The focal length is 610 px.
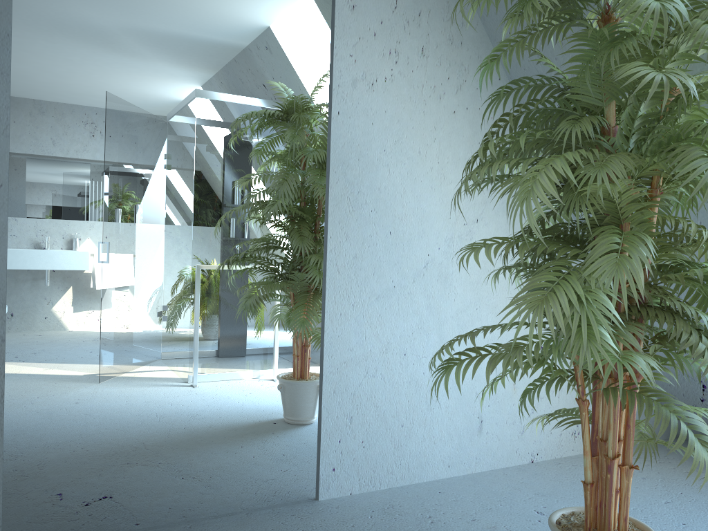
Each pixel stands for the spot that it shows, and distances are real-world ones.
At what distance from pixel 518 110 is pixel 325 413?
4.51 ft

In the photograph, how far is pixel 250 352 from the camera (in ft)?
7.55

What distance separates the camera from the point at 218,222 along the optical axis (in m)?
2.23

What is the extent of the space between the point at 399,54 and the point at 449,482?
184 cm

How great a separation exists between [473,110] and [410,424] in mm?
1406

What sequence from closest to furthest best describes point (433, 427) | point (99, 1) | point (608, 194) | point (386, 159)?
point (608, 194), point (99, 1), point (386, 159), point (433, 427)

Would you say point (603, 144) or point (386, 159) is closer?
point (603, 144)

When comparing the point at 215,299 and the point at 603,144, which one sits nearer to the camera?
the point at 603,144

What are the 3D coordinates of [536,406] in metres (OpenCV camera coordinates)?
(0.89, 0.69, 2.98)

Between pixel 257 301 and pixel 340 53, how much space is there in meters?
1.02

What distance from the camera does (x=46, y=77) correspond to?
6.40ft

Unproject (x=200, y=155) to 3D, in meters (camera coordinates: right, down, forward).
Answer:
(-0.55, -0.39, 2.19)

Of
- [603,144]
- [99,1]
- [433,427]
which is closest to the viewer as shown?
[603,144]

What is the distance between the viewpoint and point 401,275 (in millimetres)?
2584

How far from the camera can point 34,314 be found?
1.96m

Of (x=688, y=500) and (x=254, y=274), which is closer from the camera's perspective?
(x=254, y=274)

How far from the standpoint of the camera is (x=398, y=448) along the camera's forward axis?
2610 mm

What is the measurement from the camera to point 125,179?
6.80 ft

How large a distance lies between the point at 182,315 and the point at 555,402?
1.89 metres

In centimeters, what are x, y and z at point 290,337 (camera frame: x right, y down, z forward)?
(-25, 28, 238)

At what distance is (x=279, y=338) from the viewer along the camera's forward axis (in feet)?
7.73

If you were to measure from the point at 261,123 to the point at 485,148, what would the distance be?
39.3 inches

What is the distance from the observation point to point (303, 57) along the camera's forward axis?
2357 mm
